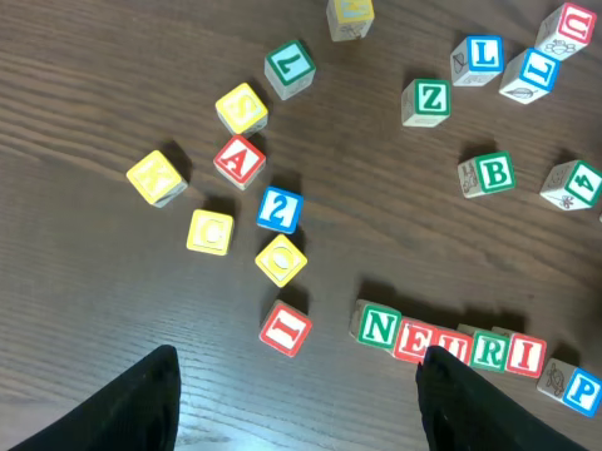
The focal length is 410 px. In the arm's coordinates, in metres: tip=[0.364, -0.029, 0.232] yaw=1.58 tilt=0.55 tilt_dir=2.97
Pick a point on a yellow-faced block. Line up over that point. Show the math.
Yellow-faced block: pixel (281, 261)
Going straight down, the gripper lands at: (262, 292)
Offset right in the picture ≈ 0.013 m
Offset up in the picture ≈ 0.026 m
Picture right, in the arm's axes = (cos(yaw), sin(yaw)) = (cos(1.58), sin(1.58)) = (-0.009, 1.000)
Picture up, in the arm's axes = (-sin(yaw), cos(yaw)) = (-1.000, -0.009)
Move = offset right × picture right + offset up × picture up = 0.013 × (-0.009, 1.000) + 0.026 × (-1.000, -0.009) = (-0.026, 0.013) m
Target = tip + move = (0.364, -0.029) + (-0.026, 0.013) = (0.338, -0.016) m
Length of the move = √((-0.026)² + 0.013²) = 0.029 m
Already lined up (within 0.02 m)? 0.029 ≥ 0.02, so no
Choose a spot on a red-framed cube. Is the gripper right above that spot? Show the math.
Red-framed cube: pixel (286, 327)
Going straight down, the gripper lands at: (262, 292)
Offset right in the picture ≈ 0.018 m
Offset up in the picture ≈ -0.024 m
Picture right, in the arm's axes = (cos(yaw), sin(yaw)) = (cos(1.58), sin(1.58)) = (-0.009, 1.000)
Picture up, in the arm's axes = (-sin(yaw), cos(yaw)) = (-1.000, -0.009)
Move = offset right × picture right + offset up × picture up = 0.018 × (-0.009, 1.000) + (-0.024) × (-1.000, -0.009) = (0.024, 0.018) m
Target = tip + move = (0.364, -0.029) + (0.024, 0.018) = (0.388, -0.011) m
Length of the move = √(0.024² + 0.018²) = 0.030 m
Lined up (within 0.02 m)? 0.030 ≥ 0.02, so no
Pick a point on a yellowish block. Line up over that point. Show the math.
Yellowish block: pixel (241, 110)
Going straight down, the gripper lands at: (262, 292)
Offset right in the picture ≈ -0.020 m
Offset up in the picture ≈ 0.139 m
Picture right, in the arm's axes = (cos(yaw), sin(yaw)) = (cos(1.58), sin(1.58)) = (-0.009, 1.000)
Picture up, in the arm's axes = (-sin(yaw), cos(yaw)) = (-1.000, -0.009)
Move = offset right × picture right + offset up × picture up = -0.020 × (-0.009, 1.000) + 0.139 × (-1.000, -0.009) = (-0.139, -0.021) m
Target = tip + move = (0.364, -0.029) + (-0.139, -0.021) = (0.225, -0.050) m
Length of the move = √((-0.139)² + (-0.021)²) = 0.141 m
Already lined up (within 0.02 m)? 0.141 ≥ 0.02, so no
